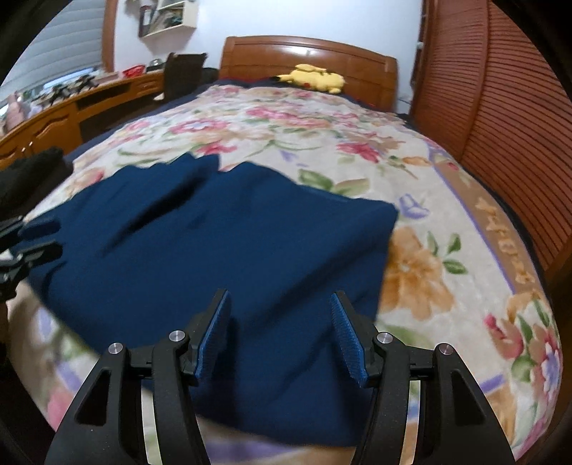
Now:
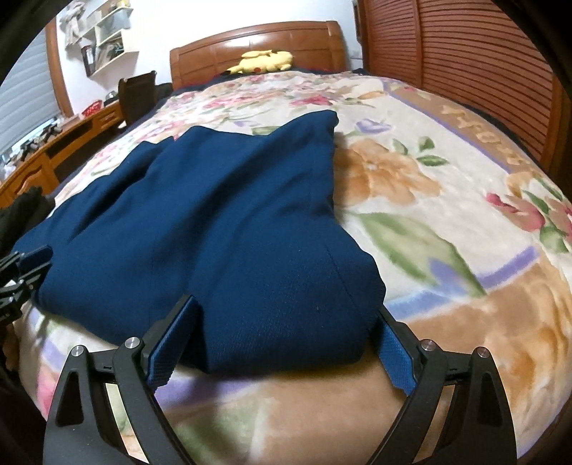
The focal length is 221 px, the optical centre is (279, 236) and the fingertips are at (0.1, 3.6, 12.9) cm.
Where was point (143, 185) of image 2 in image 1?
[187, 223]
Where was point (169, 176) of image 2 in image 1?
[219, 223]
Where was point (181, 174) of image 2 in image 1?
[232, 223]
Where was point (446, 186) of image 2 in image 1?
[458, 301]
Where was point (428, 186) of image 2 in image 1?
[444, 299]
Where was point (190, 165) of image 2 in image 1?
[243, 214]
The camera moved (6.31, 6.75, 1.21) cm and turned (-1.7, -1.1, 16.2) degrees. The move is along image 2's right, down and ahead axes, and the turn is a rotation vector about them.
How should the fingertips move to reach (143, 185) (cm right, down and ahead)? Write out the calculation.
In image 1: (187, 223)
Lens distortion: too large to triangulate
Depth ≈ 22.3 cm
Right of the camera ≈ -16.3 cm
Down from the camera ≈ -6.2 cm
Offset = (right, down, depth) - fingertips = (-16.3, -6.2, 22.3) - (0.1, 3.6, 12.9) = (-16.4, -9.8, 9.4) cm
Would closing now pinch that exact spot? no
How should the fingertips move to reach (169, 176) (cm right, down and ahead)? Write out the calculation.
In image 1: (219, 223)
Lens distortion: too large to triangulate
Depth ≈ 23.0 cm
Right of the camera ≈ -12.8 cm
Down from the camera ≈ -7.1 cm
Offset = (right, down, depth) - fingertips = (-12.8, -7.1, 23.0) - (0.1, 3.6, 12.9) = (-12.9, -10.7, 10.1) cm
Would closing now pinch that exact spot? no
